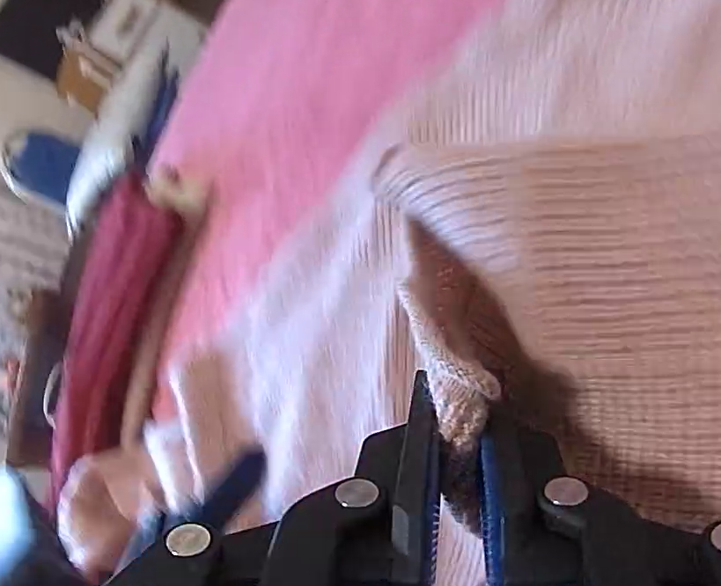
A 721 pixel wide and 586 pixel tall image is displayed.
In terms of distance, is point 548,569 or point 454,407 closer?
point 548,569

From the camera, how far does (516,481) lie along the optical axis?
0.084m

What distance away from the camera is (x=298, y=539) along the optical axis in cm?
7.1

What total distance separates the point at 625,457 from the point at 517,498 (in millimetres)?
39

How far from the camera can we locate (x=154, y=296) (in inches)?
15.57

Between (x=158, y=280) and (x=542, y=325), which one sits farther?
(x=158, y=280)

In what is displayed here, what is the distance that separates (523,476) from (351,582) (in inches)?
1.37

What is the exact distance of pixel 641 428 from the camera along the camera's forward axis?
0.102 meters

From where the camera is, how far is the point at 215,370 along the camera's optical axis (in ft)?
0.871

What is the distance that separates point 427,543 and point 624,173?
3.41 inches

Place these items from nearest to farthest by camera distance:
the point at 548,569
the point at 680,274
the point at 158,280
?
the point at 548,569 → the point at 680,274 → the point at 158,280

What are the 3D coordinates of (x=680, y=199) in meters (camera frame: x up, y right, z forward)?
(0.019, 0.067, 0.098)

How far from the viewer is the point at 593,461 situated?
0.107 m

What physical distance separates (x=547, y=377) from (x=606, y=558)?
0.203 ft

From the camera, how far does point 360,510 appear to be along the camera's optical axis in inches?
3.06

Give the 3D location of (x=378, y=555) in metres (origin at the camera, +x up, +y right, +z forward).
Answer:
(-0.039, 0.001, 0.073)

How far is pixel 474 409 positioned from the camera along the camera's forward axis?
0.337 feet

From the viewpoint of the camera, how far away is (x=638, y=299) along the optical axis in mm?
104

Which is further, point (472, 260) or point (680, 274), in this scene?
point (472, 260)

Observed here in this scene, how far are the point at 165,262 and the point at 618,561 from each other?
38.1 centimetres

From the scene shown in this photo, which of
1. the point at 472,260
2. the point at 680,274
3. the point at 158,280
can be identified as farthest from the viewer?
the point at 158,280

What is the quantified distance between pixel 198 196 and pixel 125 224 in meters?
0.071

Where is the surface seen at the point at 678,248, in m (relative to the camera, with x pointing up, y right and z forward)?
(0.008, 0.066, 0.098)
